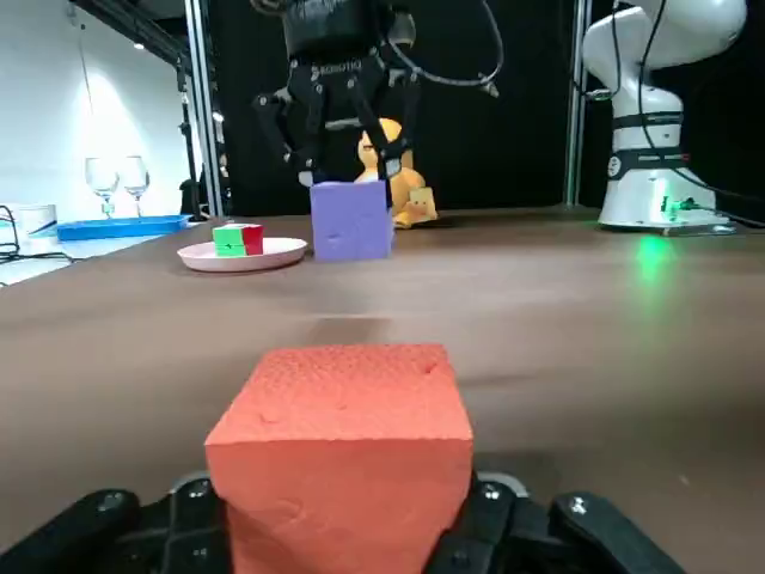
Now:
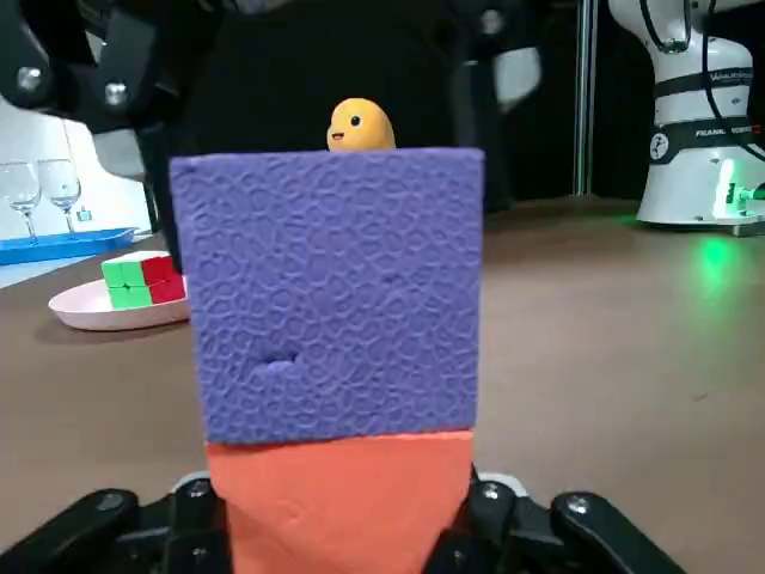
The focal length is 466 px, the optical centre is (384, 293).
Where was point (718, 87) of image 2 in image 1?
[653, 125]
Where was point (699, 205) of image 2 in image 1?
[641, 212]
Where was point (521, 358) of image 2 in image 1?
[482, 285]
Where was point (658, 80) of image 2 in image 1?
[615, 117]
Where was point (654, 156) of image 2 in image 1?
[610, 173]
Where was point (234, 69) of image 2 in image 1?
[279, 87]
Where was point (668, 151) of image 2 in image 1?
[620, 170]
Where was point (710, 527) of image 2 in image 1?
[542, 327]
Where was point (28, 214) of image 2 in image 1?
[107, 200]
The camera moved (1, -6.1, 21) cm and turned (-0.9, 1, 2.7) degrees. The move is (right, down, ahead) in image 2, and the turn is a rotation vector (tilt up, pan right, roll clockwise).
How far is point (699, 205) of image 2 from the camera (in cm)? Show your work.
In image 1: (641, 212)
Lens distortion: small
Without the rotation = (641, 212) rotated by (0.9, -1, -2.7) degrees = (627, 193)
Parallax in x = 627 - 699 = -72 px
Pixels from centre = 627 - 384 = 243 px
Depth = (focal length × move right - pixels from centre × move ahead) / parallax = (466 × 1 - 243 × 21) / (-72) = (466 - 5103) / (-72) = -4637 / (-72) = 64.4 cm
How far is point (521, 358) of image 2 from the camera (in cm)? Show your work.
In image 1: (482, 285)
Lens distortion: small
Without the rotation = (482, 285) rotated by (0.9, -1, -2.7) degrees = (473, 273)
Parallax in y = 273 - 358 = -85 px
Pixels from centre = 273 - 293 = -20 px
Depth = (focal length × move down - pixels from centre × move ahead) / parallax = (466 × (-6.1) - (-20) × 21) / (-85) = (-2842.6 - (-420)) / (-85) = -2422.6 / (-85) = 28.5 cm
